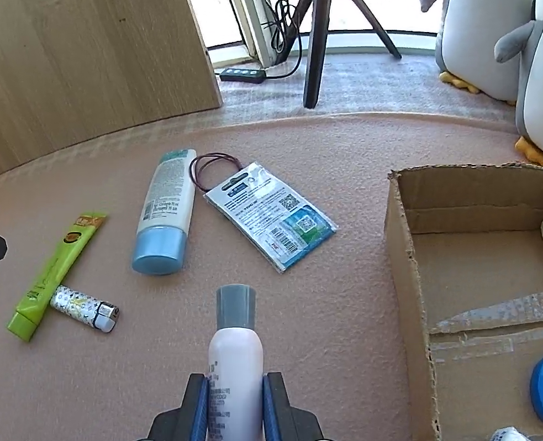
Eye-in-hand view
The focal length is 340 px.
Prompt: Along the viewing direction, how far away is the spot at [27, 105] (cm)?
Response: 41.1 cm

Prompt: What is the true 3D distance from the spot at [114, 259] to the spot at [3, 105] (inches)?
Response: 15.2 in

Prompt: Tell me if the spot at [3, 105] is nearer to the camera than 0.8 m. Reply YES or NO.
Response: YES

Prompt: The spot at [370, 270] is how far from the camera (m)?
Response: 0.235 m

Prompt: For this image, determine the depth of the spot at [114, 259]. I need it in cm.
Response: 28.9 cm

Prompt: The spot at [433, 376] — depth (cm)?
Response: 12.5 cm

